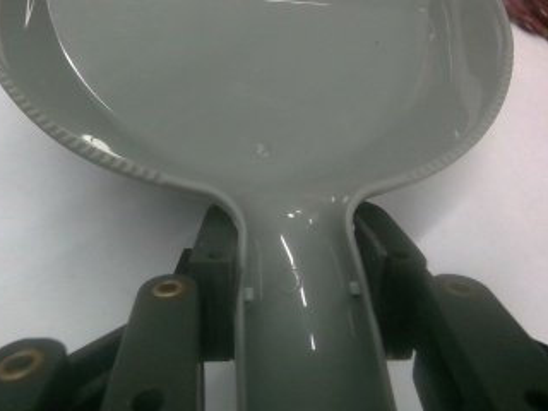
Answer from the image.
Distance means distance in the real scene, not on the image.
The spot at pixel x=500, y=268 and the spot at pixel x=387, y=288 are 10.6 centimetres apart.
The camera sees the spot at pixel x=91, y=266 at a depth of 13.1 centimetres.
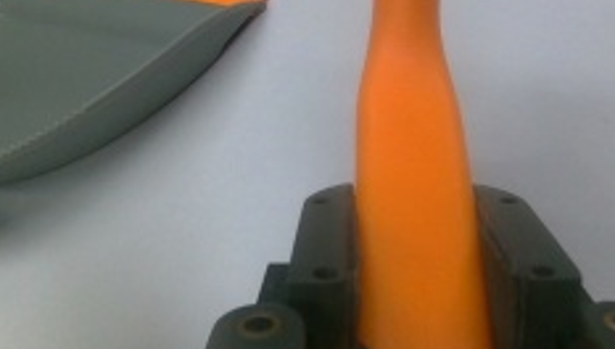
The spot at pixel x=64, y=38 and the spot at pixel x=11, y=252 are 11.5 centimetres apart.
The camera sees the spot at pixel x=54, y=19 at a depth of 29.5 centimetres.
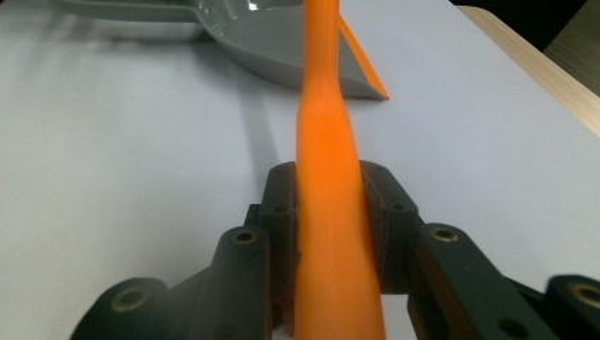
The spot at pixel x=242, y=58 and the spot at pixel x=549, y=190 are 23.4 centimetres apart.
The camera sees the spot at pixel x=242, y=58 at a depth of 23.5 centimetres.
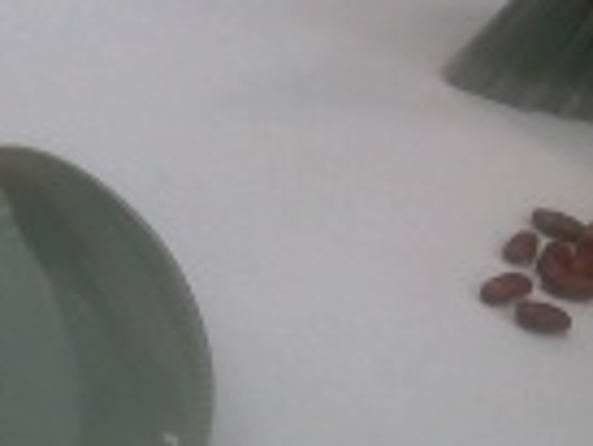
The spot at pixel x=149, y=158 and the spot at pixel x=153, y=400 are 10.3 centimetres apart.
The camera sees the spot at pixel x=101, y=80 at a depth of 31.2 centimetres.
